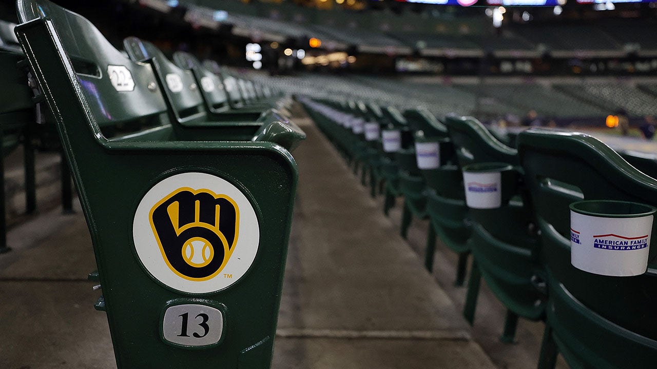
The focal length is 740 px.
Input: 0.3 m: is the white circular logo background seen at x=154, y=248 wider than that? Answer yes or no.
Output: no
Input: Am I right that the american family insurance cup seen at x=485, y=184 is wider than 0.08 m? Answer yes or no.
Output: yes
Input: The american family insurance cup seen at x=485, y=184 and the white circular logo background seen at x=154, y=248: which is further from the camera?
Output: the american family insurance cup
